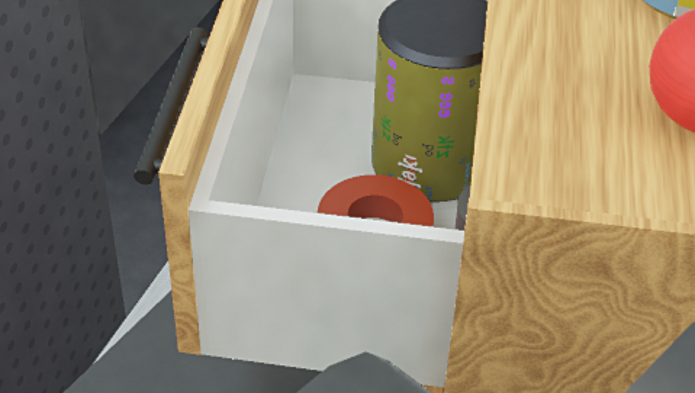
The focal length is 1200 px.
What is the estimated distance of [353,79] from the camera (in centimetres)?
81.1

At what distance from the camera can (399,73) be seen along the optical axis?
66.7cm

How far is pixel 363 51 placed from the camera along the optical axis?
2.605 feet

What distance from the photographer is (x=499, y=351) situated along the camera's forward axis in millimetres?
590

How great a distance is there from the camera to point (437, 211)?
2.375ft

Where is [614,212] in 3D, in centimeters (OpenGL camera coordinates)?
(11.5, -0.7, -52.7)

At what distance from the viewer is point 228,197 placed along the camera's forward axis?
0.626m

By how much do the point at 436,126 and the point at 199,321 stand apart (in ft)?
0.571

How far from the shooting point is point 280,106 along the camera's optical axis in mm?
774

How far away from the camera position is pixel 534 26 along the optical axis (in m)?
0.624

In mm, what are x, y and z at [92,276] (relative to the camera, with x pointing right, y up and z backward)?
(-328, -103, -1532)
